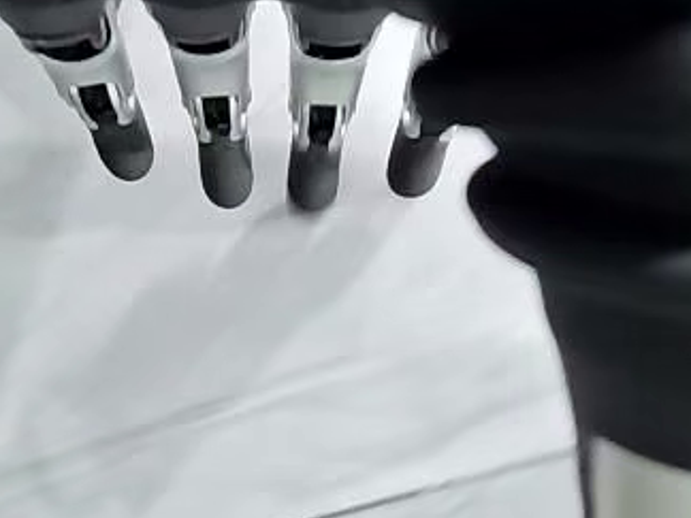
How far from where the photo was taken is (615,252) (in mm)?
65

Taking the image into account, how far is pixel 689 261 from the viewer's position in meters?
0.062

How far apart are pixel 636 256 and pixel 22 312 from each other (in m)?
0.299

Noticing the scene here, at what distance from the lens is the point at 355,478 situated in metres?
0.297

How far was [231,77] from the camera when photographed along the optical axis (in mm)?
145

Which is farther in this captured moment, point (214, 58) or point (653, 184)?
point (214, 58)

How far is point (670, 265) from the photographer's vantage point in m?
0.063

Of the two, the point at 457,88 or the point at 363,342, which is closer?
the point at 457,88

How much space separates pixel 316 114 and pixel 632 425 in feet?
0.332

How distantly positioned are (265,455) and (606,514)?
0.779 feet

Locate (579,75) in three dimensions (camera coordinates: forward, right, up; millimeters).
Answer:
(59, 19, 15)

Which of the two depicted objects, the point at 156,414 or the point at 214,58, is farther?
the point at 156,414

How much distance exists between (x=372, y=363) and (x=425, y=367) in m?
0.020

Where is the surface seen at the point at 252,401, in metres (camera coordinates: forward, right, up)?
(0.289, -0.041, -0.063)

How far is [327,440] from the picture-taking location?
0.948ft

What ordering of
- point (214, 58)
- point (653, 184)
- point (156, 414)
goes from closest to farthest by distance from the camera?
1. point (653, 184)
2. point (214, 58)
3. point (156, 414)

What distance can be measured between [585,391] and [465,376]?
17.1 cm

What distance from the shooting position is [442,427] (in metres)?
0.266

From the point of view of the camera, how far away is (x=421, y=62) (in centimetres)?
7.6

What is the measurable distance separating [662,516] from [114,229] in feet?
0.735

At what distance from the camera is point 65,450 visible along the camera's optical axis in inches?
13.92

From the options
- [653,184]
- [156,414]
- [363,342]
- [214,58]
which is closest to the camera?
[653,184]

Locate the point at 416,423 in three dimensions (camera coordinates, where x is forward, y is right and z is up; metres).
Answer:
(0.269, 0.028, -0.066)
